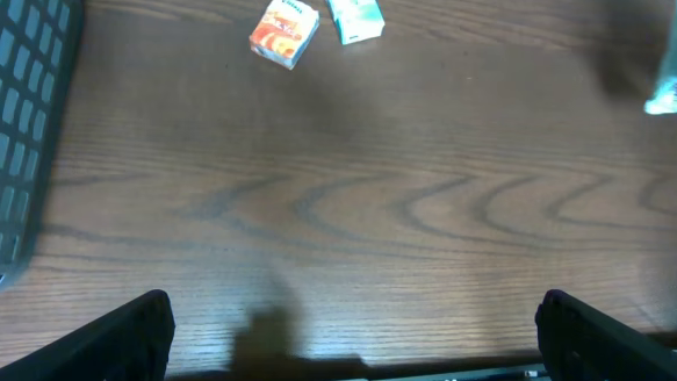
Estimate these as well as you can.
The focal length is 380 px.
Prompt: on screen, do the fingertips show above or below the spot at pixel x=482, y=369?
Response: Above

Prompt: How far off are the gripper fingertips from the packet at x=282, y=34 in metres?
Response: Around 0.380 metres

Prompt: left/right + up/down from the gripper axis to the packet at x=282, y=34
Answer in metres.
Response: Left: 0.075 metres, up: 0.034 metres

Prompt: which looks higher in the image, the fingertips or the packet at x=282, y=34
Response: The packet at x=282, y=34

